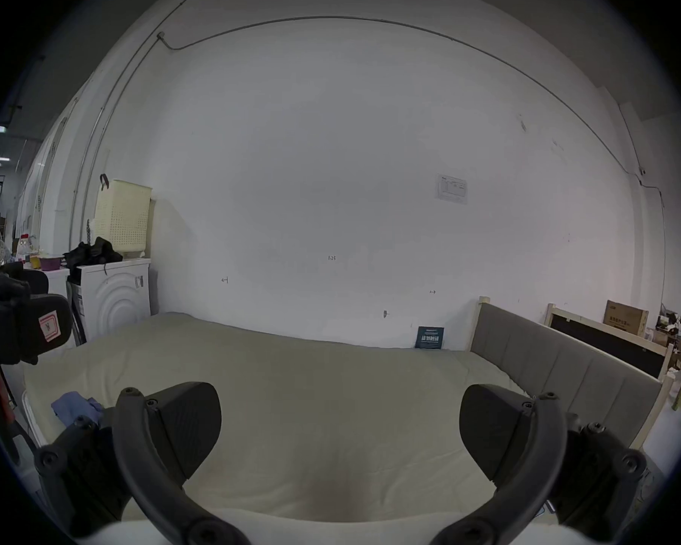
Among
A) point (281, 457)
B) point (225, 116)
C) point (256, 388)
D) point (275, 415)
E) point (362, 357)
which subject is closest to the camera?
point (281, 457)

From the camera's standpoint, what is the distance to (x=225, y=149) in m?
1.133

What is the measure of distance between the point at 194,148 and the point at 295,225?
0.991m

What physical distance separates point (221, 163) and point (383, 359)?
1.511m

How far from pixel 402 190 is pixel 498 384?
110.9 cm

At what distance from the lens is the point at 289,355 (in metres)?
0.938

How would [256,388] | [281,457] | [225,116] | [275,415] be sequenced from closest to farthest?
[281,457], [275,415], [256,388], [225,116]

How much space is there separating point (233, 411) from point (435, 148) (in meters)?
1.625

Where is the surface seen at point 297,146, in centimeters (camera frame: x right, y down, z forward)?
(-25.8, -75.0, 113.3)

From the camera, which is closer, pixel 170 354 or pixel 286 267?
pixel 170 354

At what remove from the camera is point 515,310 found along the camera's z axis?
3.964ft

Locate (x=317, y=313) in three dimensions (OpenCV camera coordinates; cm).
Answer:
(-13.1, 23.4, 121.5)

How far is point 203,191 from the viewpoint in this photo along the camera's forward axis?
1161 mm

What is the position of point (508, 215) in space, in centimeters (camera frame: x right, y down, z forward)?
(115.2, -40.4, 115.1)

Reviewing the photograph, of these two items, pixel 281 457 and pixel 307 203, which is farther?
pixel 307 203

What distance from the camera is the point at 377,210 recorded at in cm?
116.5

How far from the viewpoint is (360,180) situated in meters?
1.150

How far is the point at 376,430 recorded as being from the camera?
0.509m

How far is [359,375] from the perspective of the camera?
2.736ft

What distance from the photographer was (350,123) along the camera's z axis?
1115 millimetres

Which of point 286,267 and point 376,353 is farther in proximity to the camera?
point 286,267

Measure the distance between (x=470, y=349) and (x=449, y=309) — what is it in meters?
0.301

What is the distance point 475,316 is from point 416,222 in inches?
27.53
